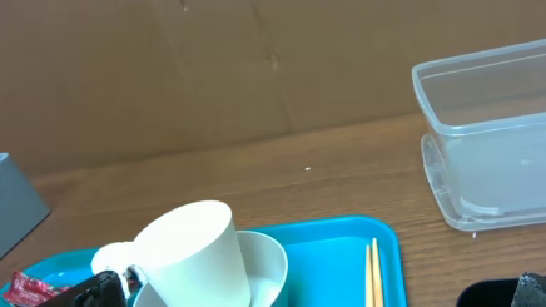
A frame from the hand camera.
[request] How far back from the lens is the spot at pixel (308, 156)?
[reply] 57.8cm
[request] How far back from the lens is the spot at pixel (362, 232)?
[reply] 38.3cm
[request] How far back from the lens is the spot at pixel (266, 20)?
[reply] 57.8cm
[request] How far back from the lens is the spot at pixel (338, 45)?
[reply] 57.4cm
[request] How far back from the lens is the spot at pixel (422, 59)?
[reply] 56.0cm
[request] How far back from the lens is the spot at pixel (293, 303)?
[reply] 34.0cm
